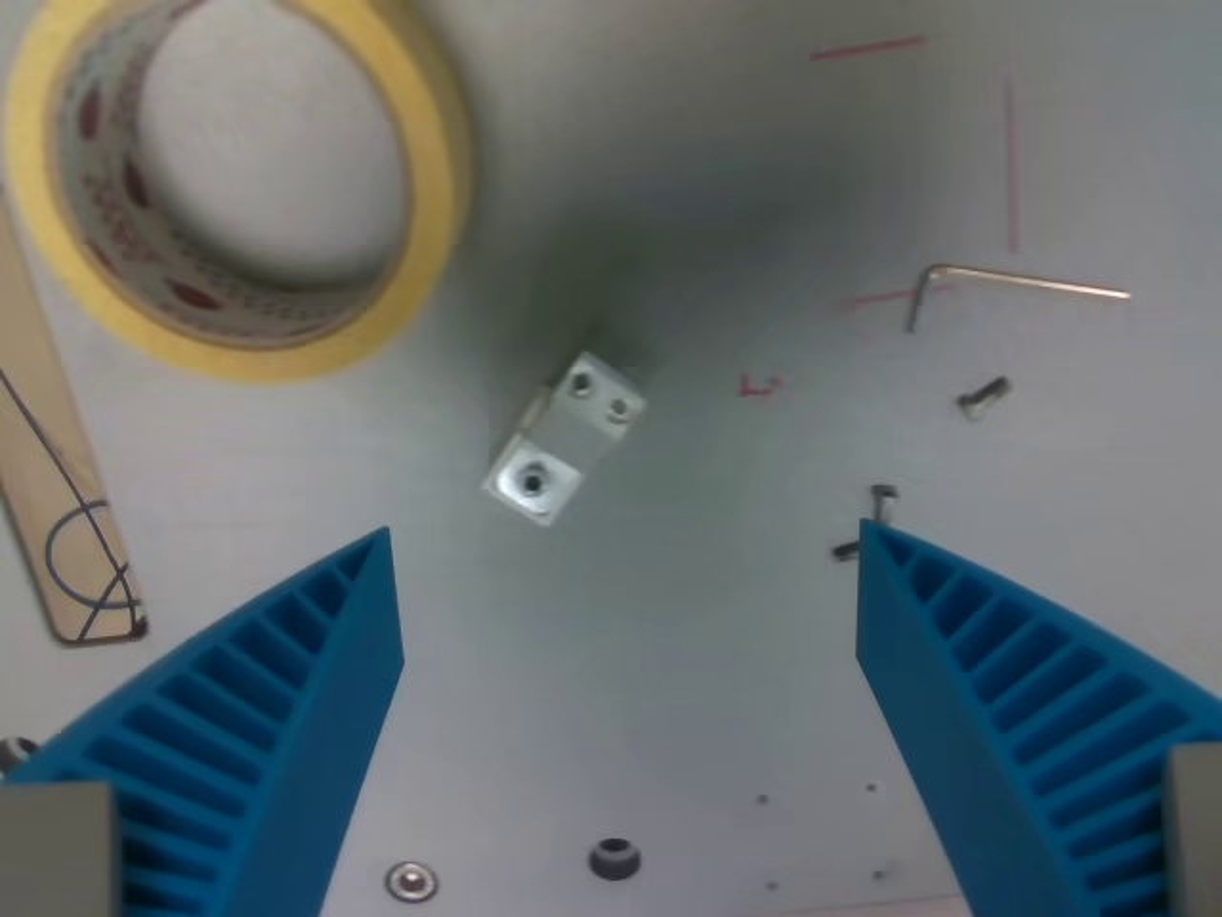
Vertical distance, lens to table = 31.4 centimetres
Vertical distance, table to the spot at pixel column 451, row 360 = 0.0 centimetres
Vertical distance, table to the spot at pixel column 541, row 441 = 2.5 centimetres
